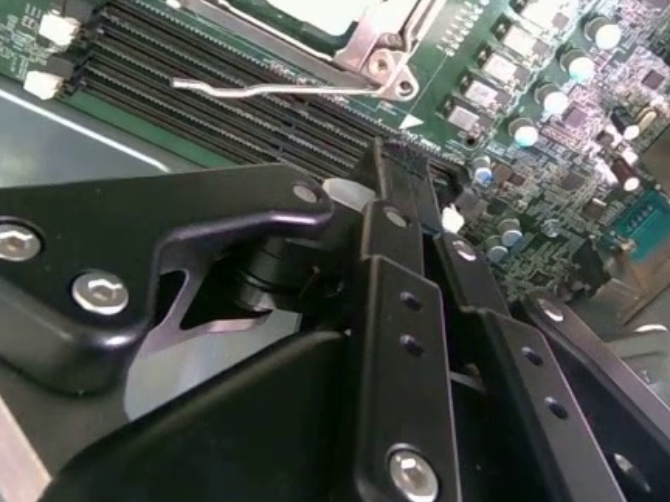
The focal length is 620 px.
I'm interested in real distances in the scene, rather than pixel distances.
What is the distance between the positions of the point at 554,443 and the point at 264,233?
0.056m

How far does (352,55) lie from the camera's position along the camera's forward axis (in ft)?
0.634

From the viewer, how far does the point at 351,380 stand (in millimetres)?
79

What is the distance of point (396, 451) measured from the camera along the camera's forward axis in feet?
0.224

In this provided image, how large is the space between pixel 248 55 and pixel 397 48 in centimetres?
4.9

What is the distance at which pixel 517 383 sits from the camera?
88mm

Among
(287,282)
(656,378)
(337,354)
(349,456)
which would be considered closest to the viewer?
(349,456)

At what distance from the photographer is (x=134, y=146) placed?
0.717 ft

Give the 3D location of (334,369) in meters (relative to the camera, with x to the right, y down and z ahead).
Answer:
(0.000, 0.016, 0.085)

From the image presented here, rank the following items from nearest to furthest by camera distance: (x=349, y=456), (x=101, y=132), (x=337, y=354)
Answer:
(x=349, y=456), (x=337, y=354), (x=101, y=132)

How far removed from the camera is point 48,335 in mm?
69

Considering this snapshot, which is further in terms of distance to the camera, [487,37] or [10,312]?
[487,37]

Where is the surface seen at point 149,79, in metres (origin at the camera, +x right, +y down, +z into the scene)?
(-0.062, -0.058, 0.205)

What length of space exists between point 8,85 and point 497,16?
0.544 feet

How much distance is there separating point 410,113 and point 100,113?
0.109m

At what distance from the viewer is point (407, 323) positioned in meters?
0.091

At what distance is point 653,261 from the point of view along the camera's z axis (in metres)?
0.230

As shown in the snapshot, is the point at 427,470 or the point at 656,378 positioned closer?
the point at 427,470

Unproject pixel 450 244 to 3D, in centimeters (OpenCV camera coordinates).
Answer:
(2.5, -0.2, 13.0)

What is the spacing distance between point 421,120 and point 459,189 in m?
0.028

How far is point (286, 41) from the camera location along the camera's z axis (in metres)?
0.195

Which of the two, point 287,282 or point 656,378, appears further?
point 656,378

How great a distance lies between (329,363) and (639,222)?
0.617ft
